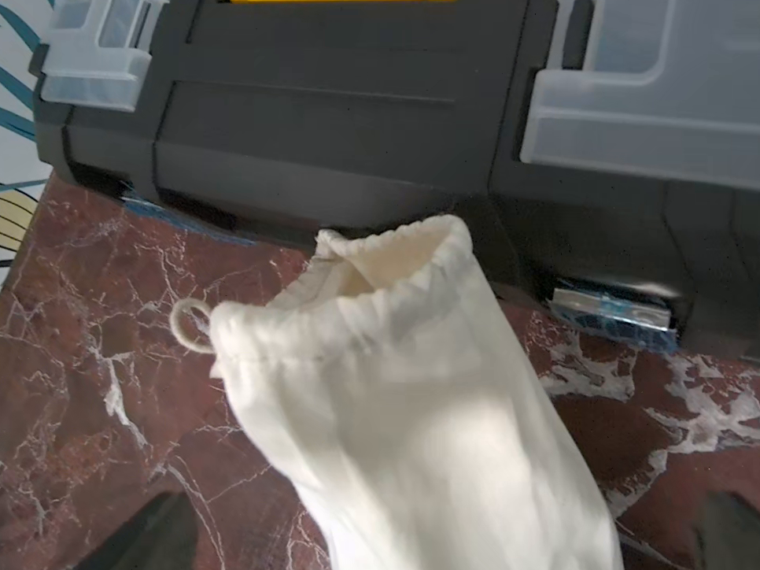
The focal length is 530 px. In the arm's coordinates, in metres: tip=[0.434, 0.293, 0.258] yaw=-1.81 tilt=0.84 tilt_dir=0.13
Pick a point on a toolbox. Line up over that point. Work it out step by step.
Toolbox: at (477, 79)
Going straight down, the gripper lands at: (520, 478)
Offset right in the image ≈ -0.011 m
Offset up in the image ≈ 0.116 m
Image right, in the arm's axes = (cos(yaw), sin(yaw)) = (cos(-1.81), sin(-1.81)) = (-0.237, -0.972)
Image up, in the arm's axes = (-sin(yaw), cos(yaw)) = (0.972, -0.237)
Move = offset right × image right + offset up × image up = -0.011 × (-0.237, -0.972) + 0.116 × (0.972, -0.237) = (0.115, -0.017) m
Goal = tip + move = (0.434, 0.293) + (0.115, -0.017) = (0.549, 0.276) m
Distance to move = √(0.115² + (-0.017)²) = 0.116 m
Lined up before moving (within 0.02 m)? 0.116 ≥ 0.02, so no
